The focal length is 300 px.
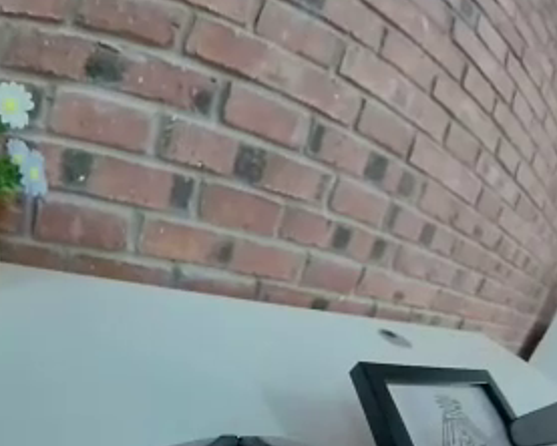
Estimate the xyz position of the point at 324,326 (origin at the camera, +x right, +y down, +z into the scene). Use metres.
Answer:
(0.066, 0.139, 0.401)

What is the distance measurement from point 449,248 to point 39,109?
698mm

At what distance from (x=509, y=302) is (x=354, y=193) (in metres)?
0.751

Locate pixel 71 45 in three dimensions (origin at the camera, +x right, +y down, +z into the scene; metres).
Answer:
(-0.200, -0.195, 0.260)

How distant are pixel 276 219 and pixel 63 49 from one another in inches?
12.52

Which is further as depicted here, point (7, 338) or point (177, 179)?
point (177, 179)

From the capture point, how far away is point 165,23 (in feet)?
0.979

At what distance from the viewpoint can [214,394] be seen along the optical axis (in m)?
0.193

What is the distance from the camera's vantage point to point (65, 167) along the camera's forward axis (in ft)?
0.929

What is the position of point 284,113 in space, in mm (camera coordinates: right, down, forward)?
(9, -136, 383)

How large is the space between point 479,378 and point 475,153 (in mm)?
483

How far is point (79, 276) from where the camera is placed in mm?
286

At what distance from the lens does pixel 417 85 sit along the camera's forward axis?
464 mm

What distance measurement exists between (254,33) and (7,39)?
0.266 metres

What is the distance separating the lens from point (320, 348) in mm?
330

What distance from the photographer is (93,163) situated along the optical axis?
296 millimetres

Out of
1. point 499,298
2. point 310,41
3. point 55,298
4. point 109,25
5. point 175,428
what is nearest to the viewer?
point 175,428

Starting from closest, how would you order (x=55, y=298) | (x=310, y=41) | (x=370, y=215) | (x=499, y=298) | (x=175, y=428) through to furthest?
(x=175, y=428) → (x=55, y=298) → (x=310, y=41) → (x=370, y=215) → (x=499, y=298)

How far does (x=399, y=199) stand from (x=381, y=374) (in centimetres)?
37.1

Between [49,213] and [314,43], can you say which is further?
[314,43]

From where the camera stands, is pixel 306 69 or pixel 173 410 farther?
pixel 306 69

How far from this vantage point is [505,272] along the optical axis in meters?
0.753

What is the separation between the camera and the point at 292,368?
267 mm
